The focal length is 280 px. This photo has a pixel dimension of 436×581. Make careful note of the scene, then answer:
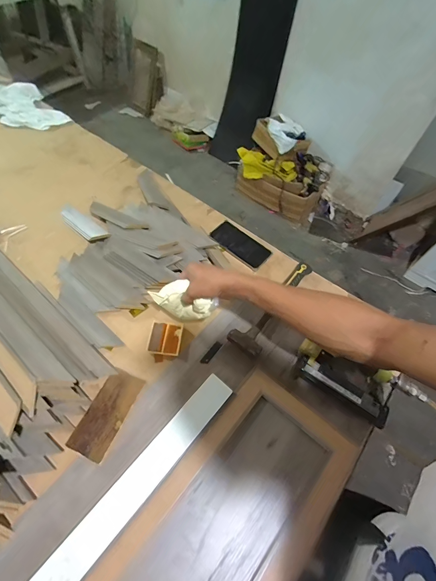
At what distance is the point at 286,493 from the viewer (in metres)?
0.468

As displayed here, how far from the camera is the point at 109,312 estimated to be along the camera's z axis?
25.03 inches

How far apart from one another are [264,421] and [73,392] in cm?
35.0

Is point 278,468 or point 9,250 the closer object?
point 278,468

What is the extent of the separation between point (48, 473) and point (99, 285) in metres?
0.360

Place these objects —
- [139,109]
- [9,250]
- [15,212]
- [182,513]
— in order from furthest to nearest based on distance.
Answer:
1. [139,109]
2. [15,212]
3. [9,250]
4. [182,513]

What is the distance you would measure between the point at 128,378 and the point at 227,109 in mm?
2021

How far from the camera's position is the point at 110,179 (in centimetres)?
88.3

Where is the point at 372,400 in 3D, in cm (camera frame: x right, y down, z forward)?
(28.7, 20.4, 52.7)

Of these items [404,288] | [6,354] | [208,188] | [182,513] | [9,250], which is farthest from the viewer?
[208,188]

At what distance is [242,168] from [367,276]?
1053mm

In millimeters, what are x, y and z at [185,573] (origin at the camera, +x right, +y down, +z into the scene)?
(-48, 424, 425)

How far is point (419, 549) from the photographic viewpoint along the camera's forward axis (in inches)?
9.11

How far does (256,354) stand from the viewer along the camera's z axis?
0.571 meters

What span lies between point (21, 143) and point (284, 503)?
121.1 centimetres

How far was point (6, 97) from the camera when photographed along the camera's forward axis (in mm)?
991

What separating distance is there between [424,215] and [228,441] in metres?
1.806

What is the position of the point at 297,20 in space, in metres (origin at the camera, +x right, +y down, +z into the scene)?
(0.460, -1.559, 1.638)

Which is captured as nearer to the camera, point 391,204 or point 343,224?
point 391,204

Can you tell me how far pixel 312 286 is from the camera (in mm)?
712

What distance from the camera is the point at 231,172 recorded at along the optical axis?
2.152 m

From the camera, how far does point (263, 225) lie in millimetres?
1890
